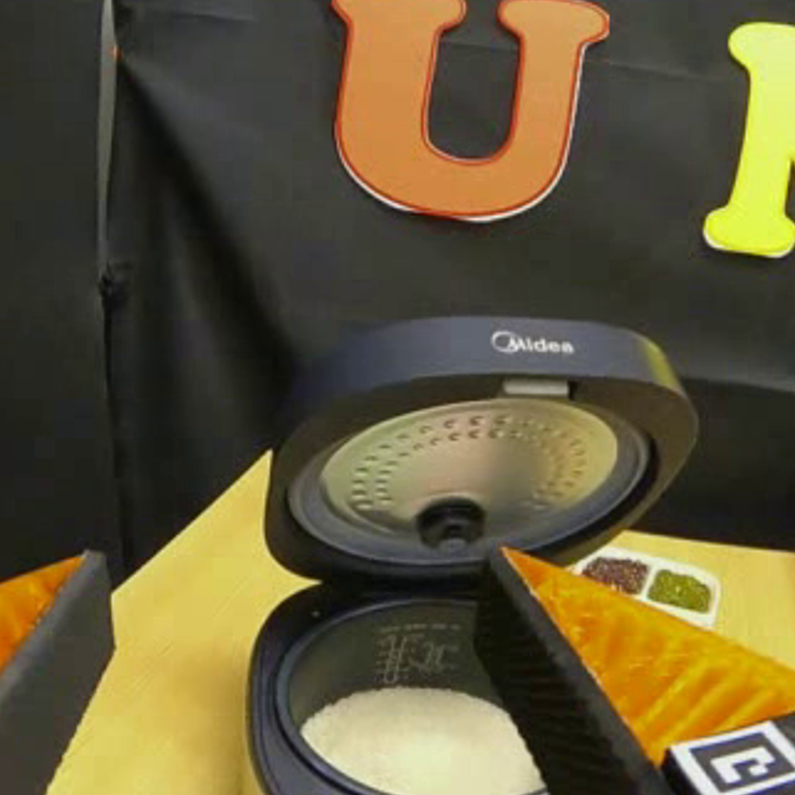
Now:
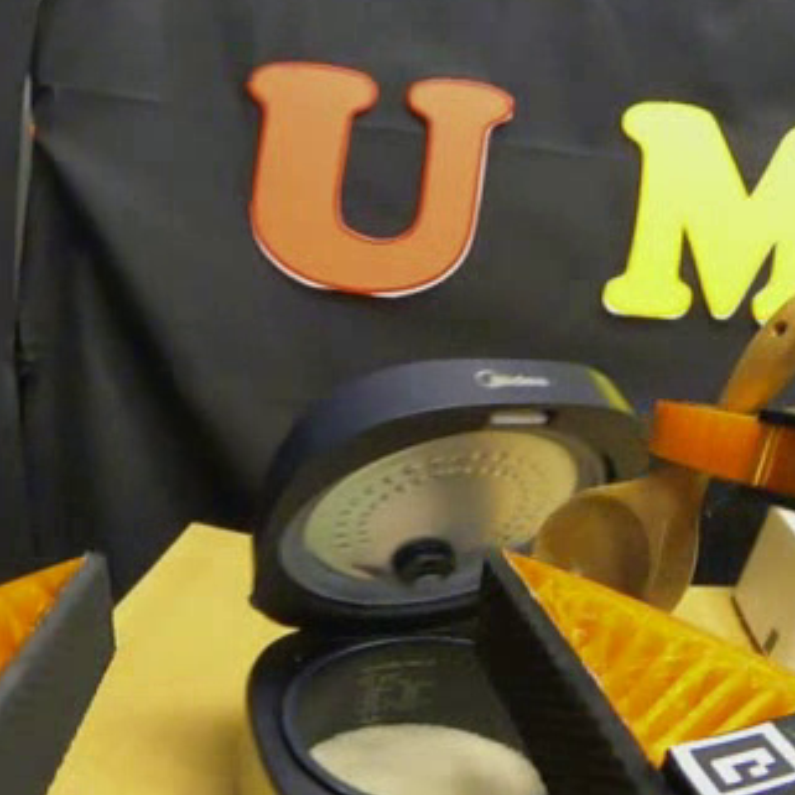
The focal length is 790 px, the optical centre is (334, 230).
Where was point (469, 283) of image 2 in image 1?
[562, 209]
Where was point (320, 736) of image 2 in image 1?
[323, 704]
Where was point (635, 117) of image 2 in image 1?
[742, 39]
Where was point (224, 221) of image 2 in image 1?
[309, 142]
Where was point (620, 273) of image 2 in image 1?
[723, 205]
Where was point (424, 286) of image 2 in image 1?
[515, 210]
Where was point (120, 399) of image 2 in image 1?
[205, 324]
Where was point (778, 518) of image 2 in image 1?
out of view
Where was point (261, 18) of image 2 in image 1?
out of view
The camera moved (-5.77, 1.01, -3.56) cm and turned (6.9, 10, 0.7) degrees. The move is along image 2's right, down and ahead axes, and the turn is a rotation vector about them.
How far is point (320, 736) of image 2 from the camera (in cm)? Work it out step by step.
Same point in image 1: (323, 704)
Lens distortion: too large to triangulate
Depth by eye ~ 41.9 cm
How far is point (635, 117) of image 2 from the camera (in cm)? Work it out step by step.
Same point in image 1: (742, 39)
Lens distortion: too large to triangulate
Depth by eye ~ 91.5 cm
